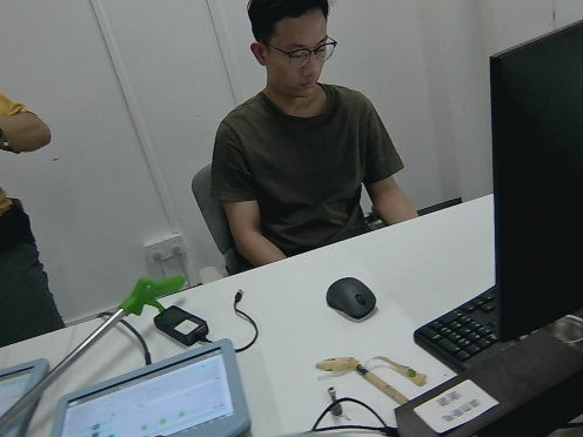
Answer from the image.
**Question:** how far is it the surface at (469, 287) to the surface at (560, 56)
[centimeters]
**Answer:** About 52 cm.

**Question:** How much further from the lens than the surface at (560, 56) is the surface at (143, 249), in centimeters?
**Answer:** About 188 cm.

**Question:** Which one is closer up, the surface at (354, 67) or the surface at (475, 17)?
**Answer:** The surface at (475, 17).

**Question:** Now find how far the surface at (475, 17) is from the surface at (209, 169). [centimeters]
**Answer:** About 119 cm.

